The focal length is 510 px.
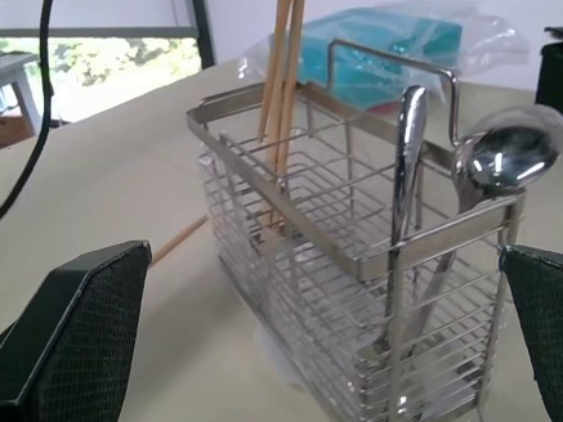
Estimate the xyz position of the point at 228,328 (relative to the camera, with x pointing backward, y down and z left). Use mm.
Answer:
(-351, 82, 37)

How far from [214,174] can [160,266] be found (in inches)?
5.44

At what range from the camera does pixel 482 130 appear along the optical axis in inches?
9.14

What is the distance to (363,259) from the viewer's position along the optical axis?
17.8cm

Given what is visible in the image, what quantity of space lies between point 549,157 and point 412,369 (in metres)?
0.11

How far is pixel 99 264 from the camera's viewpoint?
80mm

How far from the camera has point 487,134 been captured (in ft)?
0.75

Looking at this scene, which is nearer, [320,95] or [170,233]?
[320,95]

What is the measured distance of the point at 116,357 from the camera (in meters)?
0.08

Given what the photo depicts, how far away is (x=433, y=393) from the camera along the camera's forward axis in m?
0.26

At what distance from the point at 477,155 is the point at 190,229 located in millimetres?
289

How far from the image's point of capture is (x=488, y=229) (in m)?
0.21

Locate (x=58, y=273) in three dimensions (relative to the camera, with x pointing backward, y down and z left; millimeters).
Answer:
(-75, 10, 34)

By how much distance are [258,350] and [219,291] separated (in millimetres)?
71

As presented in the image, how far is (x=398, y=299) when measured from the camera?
19.6cm

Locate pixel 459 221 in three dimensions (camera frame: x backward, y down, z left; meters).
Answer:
(-0.196, 0.004, -0.067)

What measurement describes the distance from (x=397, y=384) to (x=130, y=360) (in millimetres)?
167

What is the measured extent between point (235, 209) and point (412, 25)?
493 mm

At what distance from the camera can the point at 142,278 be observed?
0.10 meters
